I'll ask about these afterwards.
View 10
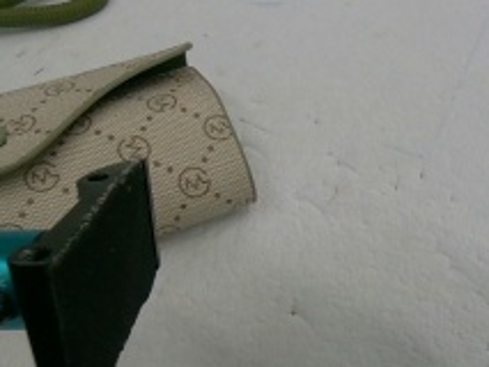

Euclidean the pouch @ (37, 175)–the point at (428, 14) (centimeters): 17
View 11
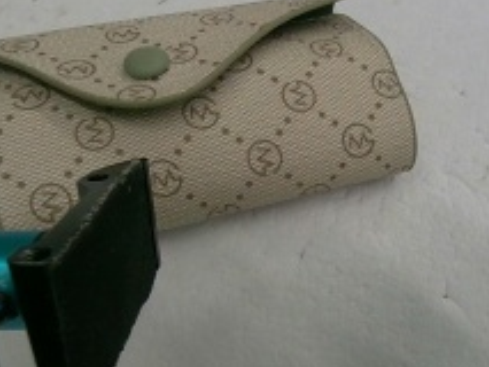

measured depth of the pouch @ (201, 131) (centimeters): 12
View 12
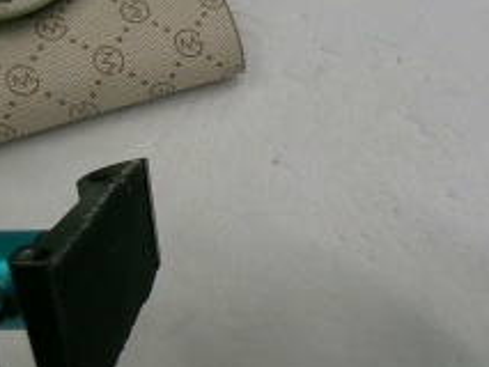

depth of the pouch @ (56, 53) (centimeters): 15
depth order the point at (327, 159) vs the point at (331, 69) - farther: point at (331, 69)
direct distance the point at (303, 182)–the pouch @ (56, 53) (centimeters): 8
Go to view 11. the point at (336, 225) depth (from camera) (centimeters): 13
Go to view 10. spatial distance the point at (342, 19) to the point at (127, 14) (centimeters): 9
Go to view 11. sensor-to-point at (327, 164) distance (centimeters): 12
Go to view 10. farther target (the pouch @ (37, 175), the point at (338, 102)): point at (338, 102)
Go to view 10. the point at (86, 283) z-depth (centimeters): 8
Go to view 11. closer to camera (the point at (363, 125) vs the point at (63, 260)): point at (63, 260)
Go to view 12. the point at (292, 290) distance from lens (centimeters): 13
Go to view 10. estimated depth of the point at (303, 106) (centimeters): 18
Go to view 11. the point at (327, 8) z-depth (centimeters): 15
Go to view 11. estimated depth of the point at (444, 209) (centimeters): 13
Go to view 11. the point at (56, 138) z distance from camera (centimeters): 11
